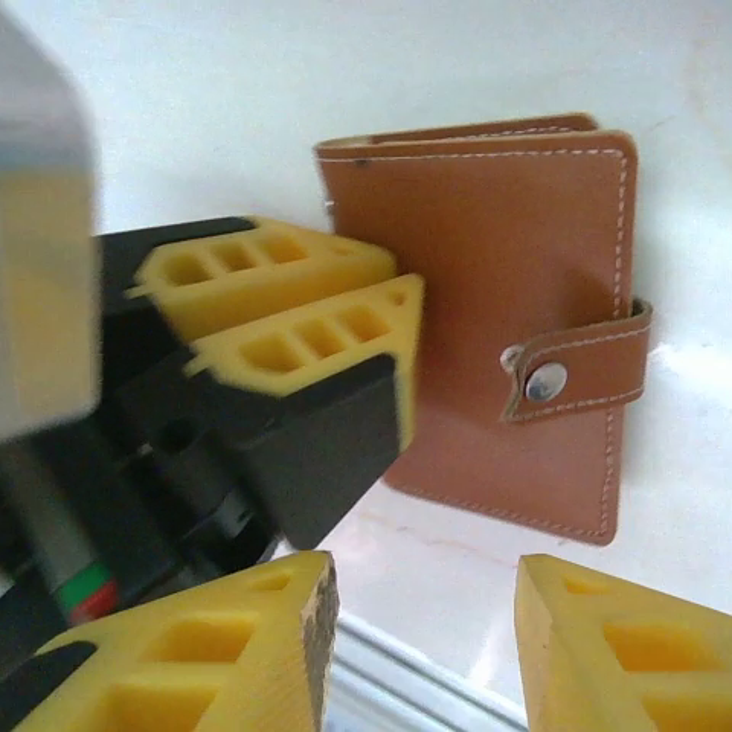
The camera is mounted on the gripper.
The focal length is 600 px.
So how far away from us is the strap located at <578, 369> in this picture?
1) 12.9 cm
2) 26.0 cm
1
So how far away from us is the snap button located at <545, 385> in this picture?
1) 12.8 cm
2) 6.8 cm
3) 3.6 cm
1
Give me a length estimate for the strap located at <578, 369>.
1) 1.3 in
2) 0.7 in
1
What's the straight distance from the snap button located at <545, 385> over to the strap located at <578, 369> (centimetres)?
0.8 cm
